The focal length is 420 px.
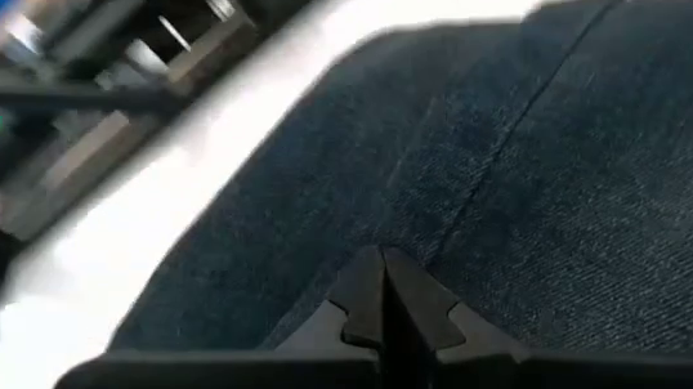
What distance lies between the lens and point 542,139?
11.7 cm

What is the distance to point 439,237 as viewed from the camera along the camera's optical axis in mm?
115

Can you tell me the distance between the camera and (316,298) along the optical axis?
122 millimetres

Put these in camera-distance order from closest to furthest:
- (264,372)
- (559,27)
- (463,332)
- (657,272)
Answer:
(264,372)
(463,332)
(657,272)
(559,27)

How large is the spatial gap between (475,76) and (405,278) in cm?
8.3

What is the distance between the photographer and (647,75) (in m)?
0.117

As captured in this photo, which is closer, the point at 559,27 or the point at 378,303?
the point at 378,303

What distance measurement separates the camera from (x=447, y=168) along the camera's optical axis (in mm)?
124

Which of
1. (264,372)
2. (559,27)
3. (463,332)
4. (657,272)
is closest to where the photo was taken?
(264,372)

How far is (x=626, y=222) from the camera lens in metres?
0.101

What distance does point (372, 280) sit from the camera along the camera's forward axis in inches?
3.28

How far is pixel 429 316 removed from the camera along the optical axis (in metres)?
0.069

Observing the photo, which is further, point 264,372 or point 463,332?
point 463,332

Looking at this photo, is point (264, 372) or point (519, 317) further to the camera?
point (519, 317)

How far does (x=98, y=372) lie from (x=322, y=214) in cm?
10.5

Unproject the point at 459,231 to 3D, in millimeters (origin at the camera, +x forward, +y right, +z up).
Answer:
(113, 30, -10)

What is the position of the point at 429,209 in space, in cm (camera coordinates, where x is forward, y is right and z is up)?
(12.0, 2.4, -0.4)

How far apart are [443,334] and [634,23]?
0.398ft

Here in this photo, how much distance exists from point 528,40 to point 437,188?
61 mm

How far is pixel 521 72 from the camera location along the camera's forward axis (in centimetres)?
13.0

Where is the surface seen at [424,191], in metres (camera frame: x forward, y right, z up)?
(0.123, 0.023, 0.001)

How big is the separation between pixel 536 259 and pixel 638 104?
0.053 m
